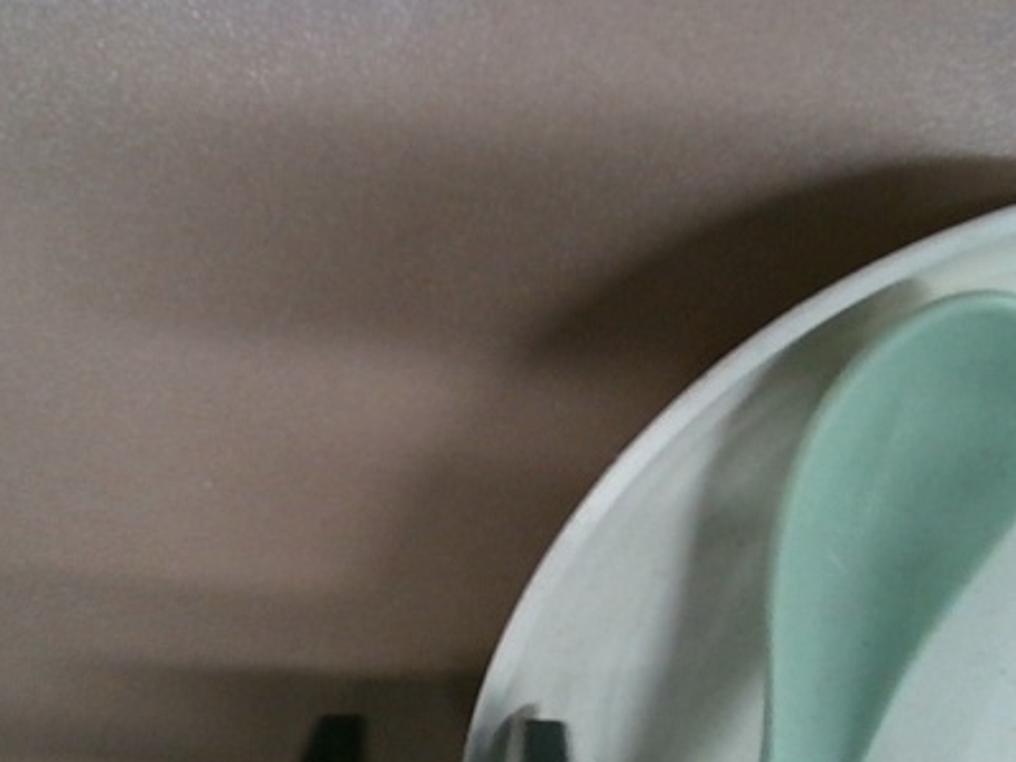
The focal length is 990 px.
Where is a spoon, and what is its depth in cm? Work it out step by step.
Position in the image: (933, 437)
Edge pixels: (765, 732), (1012, 296)
Size in pixels = sqrt((1012 - 765)**2 + (732 - 296)**2) = 501 px
Actual size ~ 7.6 cm
Distance from the camera = focal length * actual size / size in pixels = 990 * 7.6 / 501 = 15.0 cm
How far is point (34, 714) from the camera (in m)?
0.163
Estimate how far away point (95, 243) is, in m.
0.139
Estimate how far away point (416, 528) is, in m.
0.158
